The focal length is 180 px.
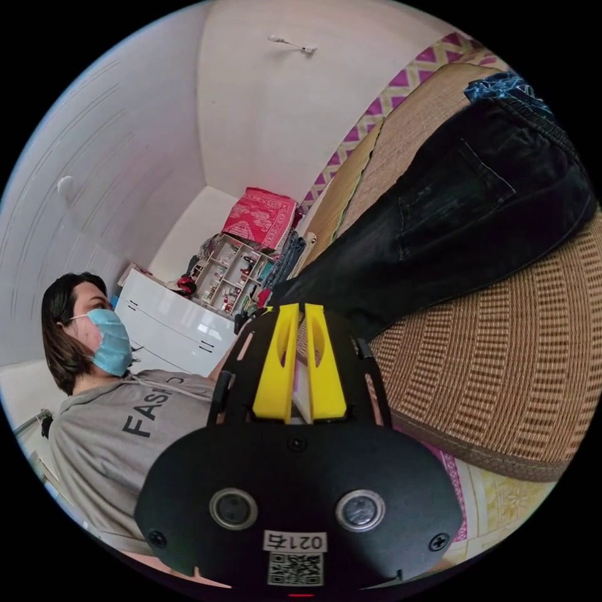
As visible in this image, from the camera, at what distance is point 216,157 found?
2147 millimetres

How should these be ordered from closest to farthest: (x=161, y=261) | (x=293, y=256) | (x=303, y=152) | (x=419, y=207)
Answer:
1. (x=419, y=207)
2. (x=293, y=256)
3. (x=303, y=152)
4. (x=161, y=261)

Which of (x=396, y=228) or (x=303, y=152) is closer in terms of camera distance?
(x=396, y=228)

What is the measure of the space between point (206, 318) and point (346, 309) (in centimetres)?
240.9

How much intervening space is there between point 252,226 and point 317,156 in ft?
4.840

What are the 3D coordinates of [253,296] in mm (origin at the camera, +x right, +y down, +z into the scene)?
(-857, -173, 2990)

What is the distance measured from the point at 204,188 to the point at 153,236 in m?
1.443

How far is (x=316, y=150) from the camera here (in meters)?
1.660

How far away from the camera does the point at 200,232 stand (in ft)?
9.439

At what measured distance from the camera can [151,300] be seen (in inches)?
80.51

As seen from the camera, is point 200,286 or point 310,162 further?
point 200,286

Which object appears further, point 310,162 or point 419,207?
point 310,162

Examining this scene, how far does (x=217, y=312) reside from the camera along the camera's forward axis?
2.614 m

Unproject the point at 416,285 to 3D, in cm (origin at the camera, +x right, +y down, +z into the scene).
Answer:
(13.5, -2.5, 18.7)

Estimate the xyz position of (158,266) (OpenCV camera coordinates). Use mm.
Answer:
(-2705, -732, 2629)

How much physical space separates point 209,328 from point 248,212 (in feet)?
6.372

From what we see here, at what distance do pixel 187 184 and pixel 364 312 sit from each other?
3.748 m

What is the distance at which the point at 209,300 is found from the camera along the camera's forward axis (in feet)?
8.861

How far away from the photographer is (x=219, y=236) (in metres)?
2.781

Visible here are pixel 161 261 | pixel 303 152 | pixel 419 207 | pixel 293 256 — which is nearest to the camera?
pixel 419 207

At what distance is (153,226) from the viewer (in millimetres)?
2219

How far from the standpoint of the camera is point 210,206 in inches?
116.09

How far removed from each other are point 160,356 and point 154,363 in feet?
0.630
